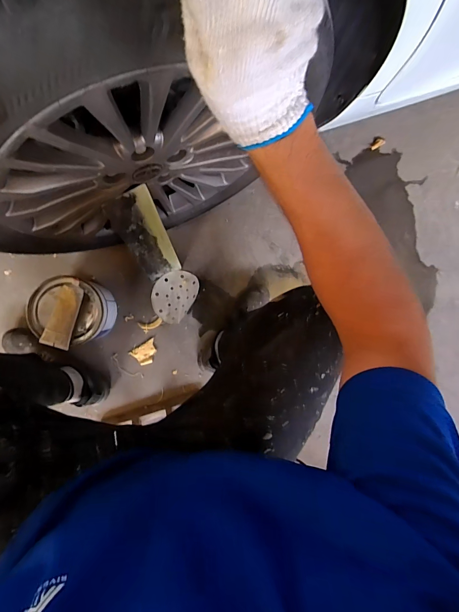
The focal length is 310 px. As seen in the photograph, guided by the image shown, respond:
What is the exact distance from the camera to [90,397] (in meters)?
0.725

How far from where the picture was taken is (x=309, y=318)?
0.392 metres

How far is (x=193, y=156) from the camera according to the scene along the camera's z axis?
544 mm

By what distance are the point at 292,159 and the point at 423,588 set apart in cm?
27.5

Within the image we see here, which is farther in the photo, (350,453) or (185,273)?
(185,273)

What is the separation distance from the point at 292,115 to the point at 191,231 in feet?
2.105

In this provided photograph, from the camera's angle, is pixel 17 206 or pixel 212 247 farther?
pixel 212 247

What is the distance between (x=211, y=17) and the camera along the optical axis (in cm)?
16.3

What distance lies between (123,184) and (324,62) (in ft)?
1.155

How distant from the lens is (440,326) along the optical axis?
1.045m

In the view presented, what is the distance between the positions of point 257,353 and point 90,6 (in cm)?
37.3

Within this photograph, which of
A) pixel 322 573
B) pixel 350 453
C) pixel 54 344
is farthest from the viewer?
pixel 54 344

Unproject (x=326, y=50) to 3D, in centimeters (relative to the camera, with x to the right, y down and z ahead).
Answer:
(12.4, -32.5, 39.2)

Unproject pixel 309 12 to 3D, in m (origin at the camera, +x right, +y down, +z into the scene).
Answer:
(0.045, -0.167, 0.175)

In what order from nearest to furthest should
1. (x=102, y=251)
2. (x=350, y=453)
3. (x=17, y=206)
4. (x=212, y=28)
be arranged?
(x=212, y=28) < (x=350, y=453) < (x=17, y=206) < (x=102, y=251)

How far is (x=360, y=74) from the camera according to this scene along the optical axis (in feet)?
1.716

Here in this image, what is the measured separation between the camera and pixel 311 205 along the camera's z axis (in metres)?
0.252

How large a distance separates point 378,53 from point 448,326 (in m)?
0.908

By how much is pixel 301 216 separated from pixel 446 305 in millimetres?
1010

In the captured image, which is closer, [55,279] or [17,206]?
[17,206]

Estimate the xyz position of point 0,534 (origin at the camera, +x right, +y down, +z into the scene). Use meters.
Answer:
(-0.285, 0.285, 0.384)

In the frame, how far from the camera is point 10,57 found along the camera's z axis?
23.4 cm

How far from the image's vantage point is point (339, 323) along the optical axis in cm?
30.9
